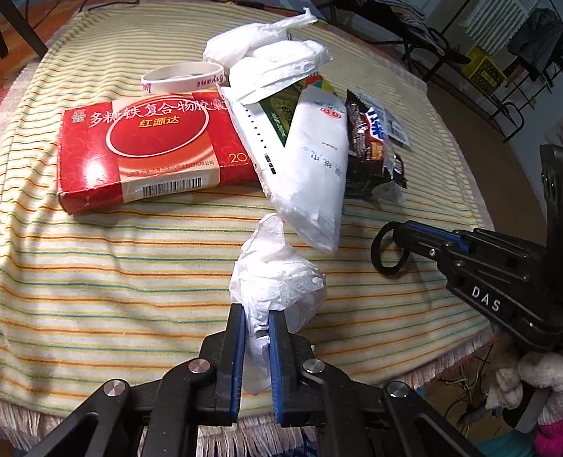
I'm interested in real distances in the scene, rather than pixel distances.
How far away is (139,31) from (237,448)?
395 millimetres

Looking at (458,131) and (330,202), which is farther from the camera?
(458,131)

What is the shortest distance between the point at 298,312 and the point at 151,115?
0.498ft

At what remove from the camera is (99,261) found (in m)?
0.13

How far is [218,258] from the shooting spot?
6.21 inches

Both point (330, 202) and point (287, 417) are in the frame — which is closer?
point (287, 417)

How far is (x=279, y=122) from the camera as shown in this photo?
0.17 metres

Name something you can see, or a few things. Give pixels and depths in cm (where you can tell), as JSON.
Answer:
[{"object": "striped cloth", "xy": [85, 275], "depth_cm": 12.1}, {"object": "crumpled white tissue wad", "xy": [275, 275], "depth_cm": 11.7}, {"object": "long white packet", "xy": [316, 176], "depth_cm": 12.2}, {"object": "red box", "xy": [147, 149], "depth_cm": 14.5}, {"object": "white wristband", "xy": [182, 76]}]

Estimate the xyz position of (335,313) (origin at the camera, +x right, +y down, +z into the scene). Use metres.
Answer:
(0.037, 0.056, 0.174)

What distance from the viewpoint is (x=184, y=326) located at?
135 millimetres

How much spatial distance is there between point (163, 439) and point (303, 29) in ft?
1.56

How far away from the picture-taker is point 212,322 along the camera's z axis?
0.468 ft

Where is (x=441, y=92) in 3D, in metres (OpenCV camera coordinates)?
(1.206, -1.019, 1.600)

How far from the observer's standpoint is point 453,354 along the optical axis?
21.2 cm

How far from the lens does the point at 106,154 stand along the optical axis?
132 millimetres

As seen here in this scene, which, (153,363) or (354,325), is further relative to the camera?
(354,325)

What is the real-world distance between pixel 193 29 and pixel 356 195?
0.27 meters

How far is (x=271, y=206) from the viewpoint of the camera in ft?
0.61
